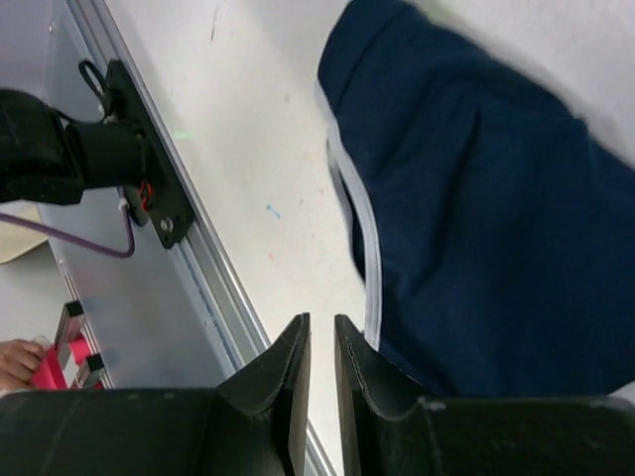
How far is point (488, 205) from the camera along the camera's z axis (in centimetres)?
16.4

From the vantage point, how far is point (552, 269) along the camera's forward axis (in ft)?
0.500

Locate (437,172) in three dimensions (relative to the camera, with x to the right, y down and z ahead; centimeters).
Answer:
(5.0, -3.3, 17.6)

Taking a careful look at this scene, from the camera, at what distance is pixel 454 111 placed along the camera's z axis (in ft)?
0.540

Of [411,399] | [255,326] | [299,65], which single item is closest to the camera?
[411,399]

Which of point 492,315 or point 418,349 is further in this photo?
point 418,349

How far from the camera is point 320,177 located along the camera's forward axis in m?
0.248

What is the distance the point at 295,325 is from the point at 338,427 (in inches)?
7.95

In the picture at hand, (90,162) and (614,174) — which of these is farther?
(90,162)

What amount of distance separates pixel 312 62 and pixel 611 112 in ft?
0.517

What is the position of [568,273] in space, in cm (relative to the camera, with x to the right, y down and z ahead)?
(9.3, 1.1, 14.9)

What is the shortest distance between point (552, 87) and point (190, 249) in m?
0.329

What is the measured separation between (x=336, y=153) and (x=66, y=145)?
0.258 metres

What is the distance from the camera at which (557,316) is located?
0.510 ft

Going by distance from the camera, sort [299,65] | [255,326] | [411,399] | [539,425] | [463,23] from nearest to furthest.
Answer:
[539,425] < [411,399] < [463,23] < [299,65] < [255,326]

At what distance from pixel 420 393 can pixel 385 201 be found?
0.457 ft

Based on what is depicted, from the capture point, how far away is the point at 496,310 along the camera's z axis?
0.571ft

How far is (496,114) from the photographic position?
0.155 meters

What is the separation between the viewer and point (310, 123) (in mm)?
245

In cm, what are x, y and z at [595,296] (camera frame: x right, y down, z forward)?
(10.1, 1.9, 14.4)

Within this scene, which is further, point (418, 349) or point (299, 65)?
point (299, 65)

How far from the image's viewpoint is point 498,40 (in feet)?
0.531

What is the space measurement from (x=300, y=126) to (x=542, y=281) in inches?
6.59
